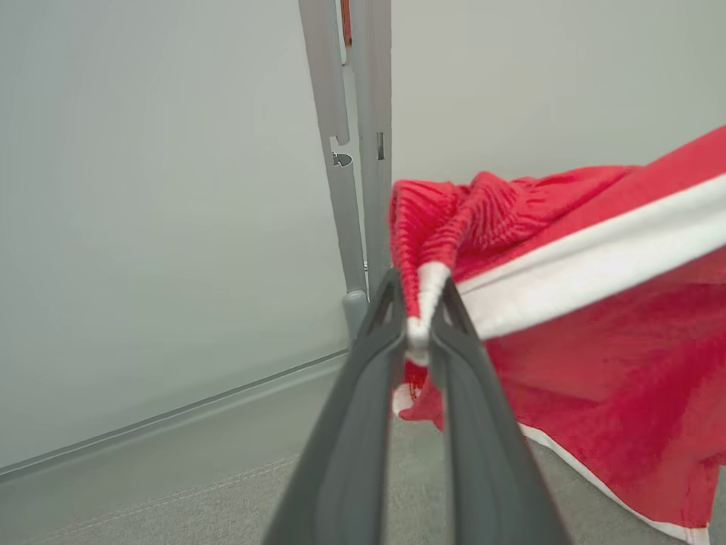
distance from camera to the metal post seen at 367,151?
The camera is separated from the metal post seen at 367,151 by 42.6 centimeters.
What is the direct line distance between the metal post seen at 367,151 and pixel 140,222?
The real-world distance between the metal post seen at 367,151 and pixel 140,222 is approximately 26.1 centimeters.
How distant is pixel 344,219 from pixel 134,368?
Between pixel 134,368 and pixel 344,219, the distance is 39.3 centimeters.
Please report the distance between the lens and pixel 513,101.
The camera sees pixel 513,101 at a depth of 41.5 centimeters.
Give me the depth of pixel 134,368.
The distance from the camera to pixel 134,368 is 58.9 centimeters.
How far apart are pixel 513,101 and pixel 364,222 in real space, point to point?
The estimated distance from pixel 364,222 to pixel 513,101 is 23.9 centimeters.
